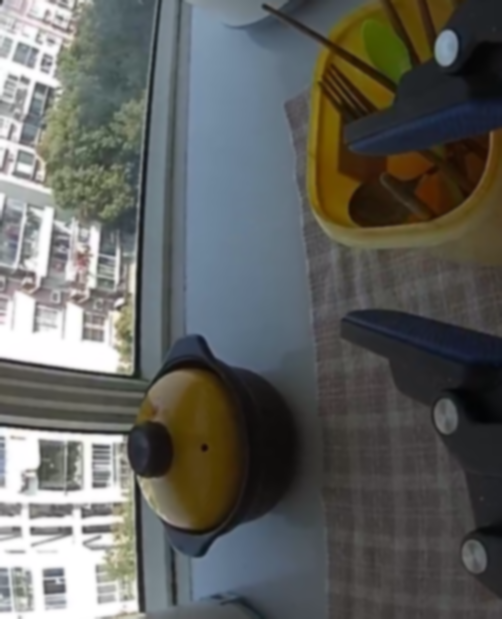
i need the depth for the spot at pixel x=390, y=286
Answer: 368 mm
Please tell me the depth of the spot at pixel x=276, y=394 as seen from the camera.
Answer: 426 mm
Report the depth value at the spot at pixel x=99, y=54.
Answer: 643 mm
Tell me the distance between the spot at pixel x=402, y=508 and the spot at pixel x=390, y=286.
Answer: 174 mm
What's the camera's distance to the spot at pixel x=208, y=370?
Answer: 412 mm
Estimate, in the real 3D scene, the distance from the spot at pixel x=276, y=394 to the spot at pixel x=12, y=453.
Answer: 291 mm
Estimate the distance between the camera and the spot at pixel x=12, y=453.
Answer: 457 mm
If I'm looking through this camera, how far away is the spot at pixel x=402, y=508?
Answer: 329 mm
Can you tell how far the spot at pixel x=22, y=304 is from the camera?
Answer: 502 mm
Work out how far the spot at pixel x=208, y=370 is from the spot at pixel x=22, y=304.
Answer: 245 mm
